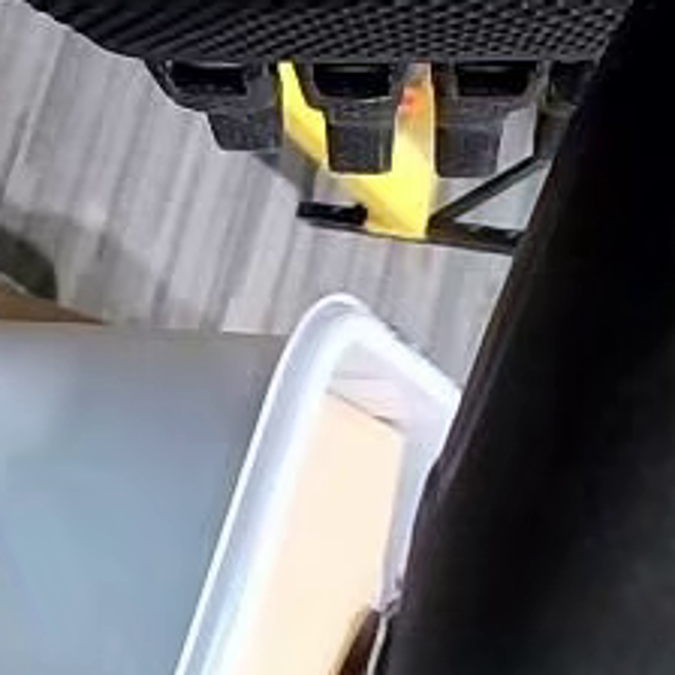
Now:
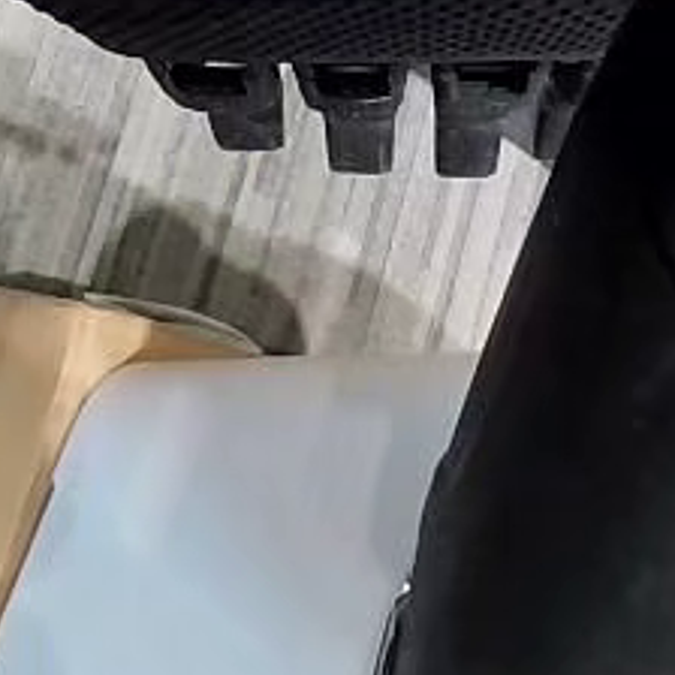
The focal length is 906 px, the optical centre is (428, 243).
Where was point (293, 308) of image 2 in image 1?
[51, 263]
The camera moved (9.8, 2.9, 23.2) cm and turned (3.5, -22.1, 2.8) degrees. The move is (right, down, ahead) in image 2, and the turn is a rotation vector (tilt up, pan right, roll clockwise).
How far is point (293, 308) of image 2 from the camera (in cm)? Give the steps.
Match in image 1: (51, 263)
Lens distortion: small
Without the rotation = (51, 263) rotated by (-3.5, 22.1, -2.8) degrees = (422, 324)
Shift in x = 422 - 293 = 129 px
Pixels from centre = 422 - 428 = -6 px
Depth = (focal length * move right - pixels from centre * move ahead) / shift = (906 * 9.8 - (-6) * 23.2) / 129 = (8878.8 - (-139.2)) / 129 = 9018 / 129 = 69.9 cm
